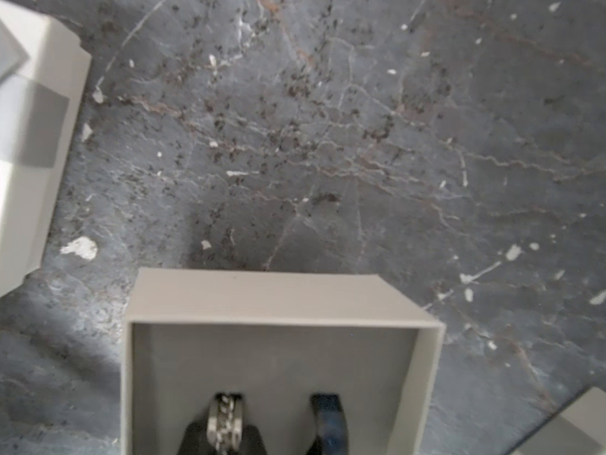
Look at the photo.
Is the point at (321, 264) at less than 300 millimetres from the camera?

yep

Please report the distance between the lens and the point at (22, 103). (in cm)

about 8.1 centimetres

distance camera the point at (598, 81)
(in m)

about 0.148 metres

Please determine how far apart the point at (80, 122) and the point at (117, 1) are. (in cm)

about 3.9 centimetres

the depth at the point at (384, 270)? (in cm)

about 14.4 centimetres

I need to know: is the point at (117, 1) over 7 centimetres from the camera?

yep

